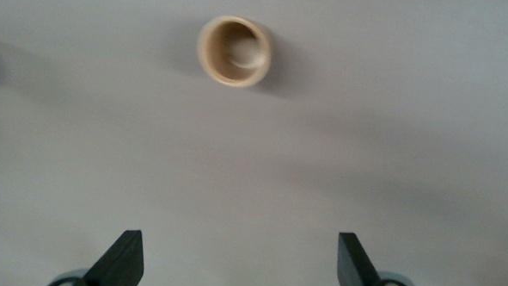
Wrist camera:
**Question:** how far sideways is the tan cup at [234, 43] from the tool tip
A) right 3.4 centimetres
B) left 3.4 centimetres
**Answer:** B) left 3.4 centimetres

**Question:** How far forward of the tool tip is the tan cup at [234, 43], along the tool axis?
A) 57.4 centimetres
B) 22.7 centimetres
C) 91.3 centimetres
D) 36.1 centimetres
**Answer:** D) 36.1 centimetres

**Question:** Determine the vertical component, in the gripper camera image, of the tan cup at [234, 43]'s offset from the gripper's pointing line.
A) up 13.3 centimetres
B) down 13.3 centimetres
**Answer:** A) up 13.3 centimetres

